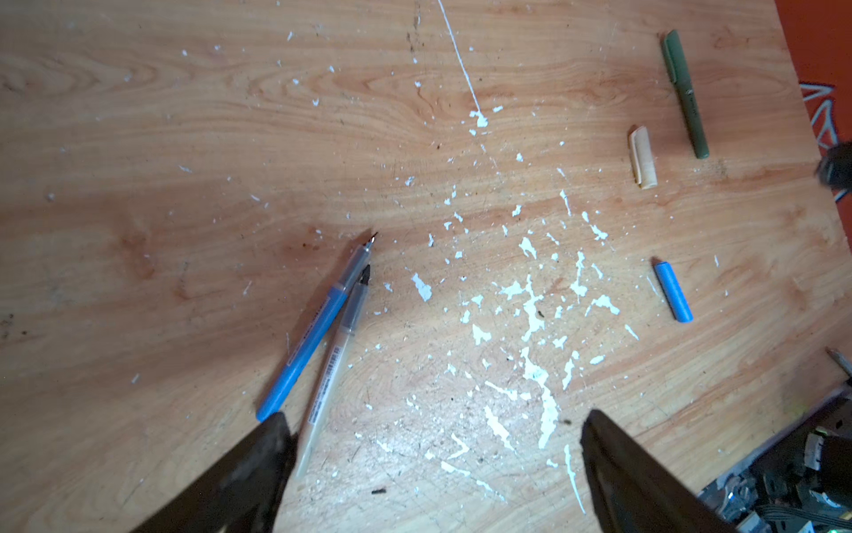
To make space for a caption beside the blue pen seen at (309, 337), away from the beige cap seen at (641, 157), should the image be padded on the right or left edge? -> left
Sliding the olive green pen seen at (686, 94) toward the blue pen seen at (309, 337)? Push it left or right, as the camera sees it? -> left
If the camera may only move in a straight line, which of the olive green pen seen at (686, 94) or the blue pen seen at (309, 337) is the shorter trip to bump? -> the blue pen
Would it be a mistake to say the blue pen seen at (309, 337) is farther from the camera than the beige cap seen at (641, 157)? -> yes
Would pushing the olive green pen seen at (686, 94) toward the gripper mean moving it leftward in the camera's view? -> yes
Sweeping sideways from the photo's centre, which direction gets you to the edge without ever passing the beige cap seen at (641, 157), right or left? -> left
